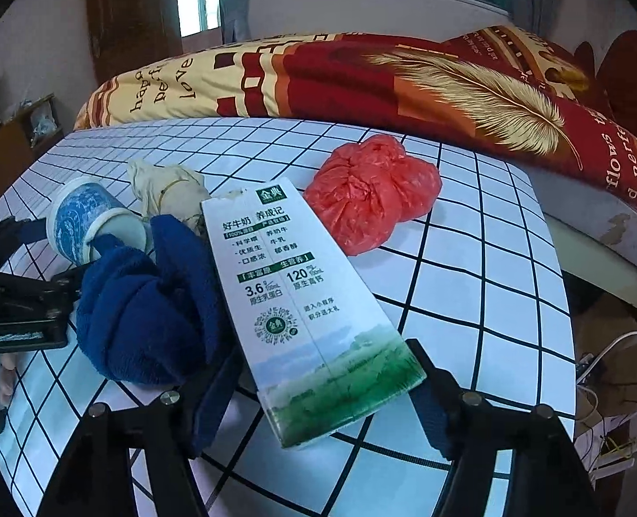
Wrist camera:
How far from the camera would you say the bed at pixel column 361, row 81 is, in millimeters? -> 307 millimetres
How far back from the lens is the spot at column 357, row 427, in millimeters? -> 101 millimetres
What's the camera's distance to the spot at column 463, row 325, in millimeters? -> 131 millimetres
